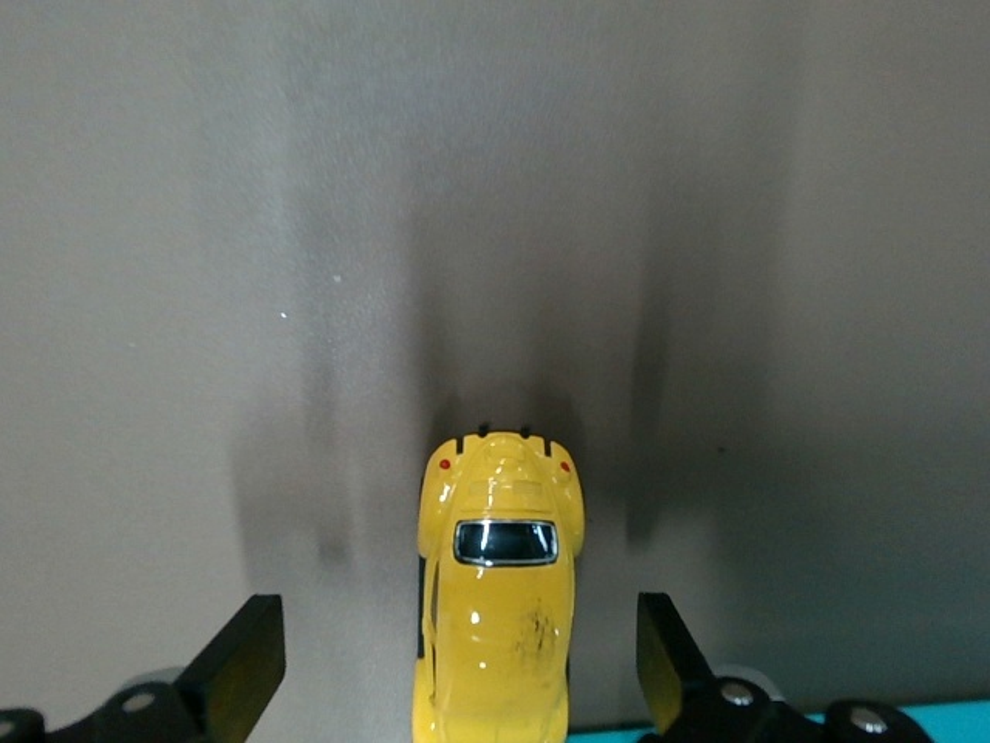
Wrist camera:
Calculate the tool-frame translation, excluding approach, that aligns the gripper with the yellow beetle car near x=500, y=540. In cm, please.
Translate 1.1 cm to the right and 2.8 cm up.
